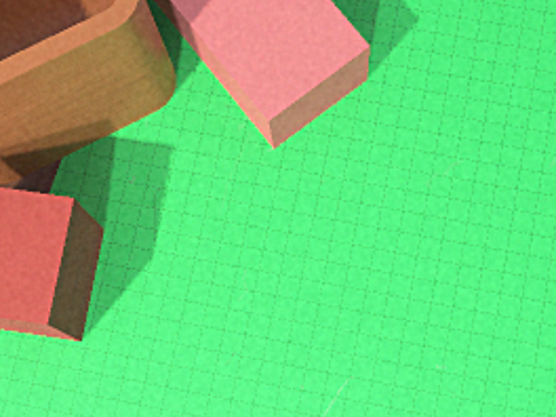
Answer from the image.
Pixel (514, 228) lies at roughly 36.6cm from the camera.
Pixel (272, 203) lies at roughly 37.5cm from the camera.
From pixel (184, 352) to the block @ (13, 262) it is 7.2cm.
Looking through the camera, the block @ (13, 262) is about 32.9cm away.
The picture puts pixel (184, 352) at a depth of 36.1cm.
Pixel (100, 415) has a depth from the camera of 35.7cm.
